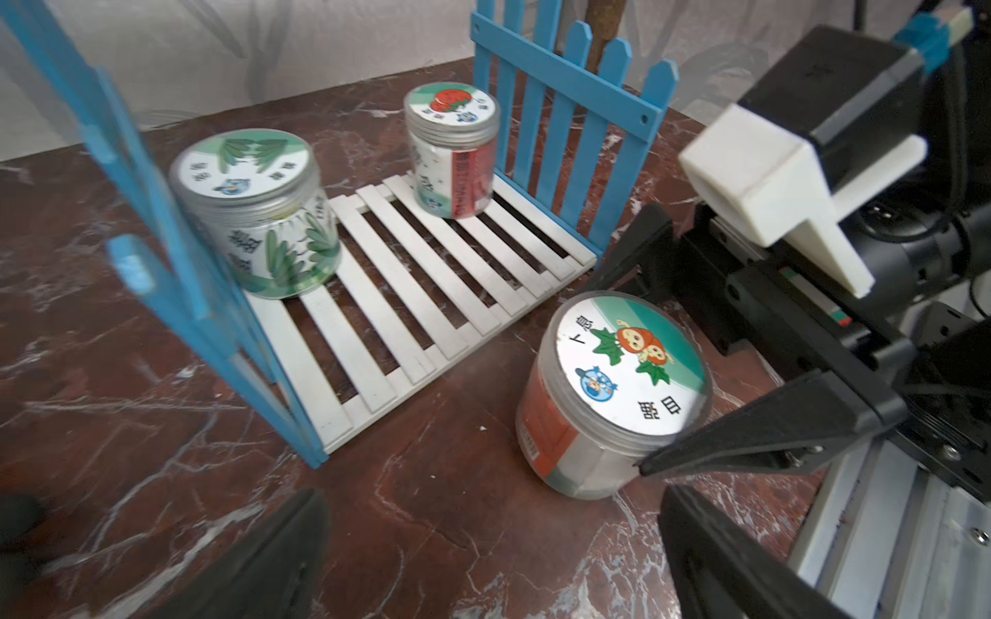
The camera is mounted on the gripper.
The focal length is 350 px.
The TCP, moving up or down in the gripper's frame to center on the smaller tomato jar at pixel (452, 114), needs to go 3.6 inches up.
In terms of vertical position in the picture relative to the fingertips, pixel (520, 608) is further down.
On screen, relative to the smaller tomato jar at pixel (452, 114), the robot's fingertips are lower.
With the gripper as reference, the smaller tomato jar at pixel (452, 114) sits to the left.
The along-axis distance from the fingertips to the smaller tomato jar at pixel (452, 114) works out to 10.6 inches.
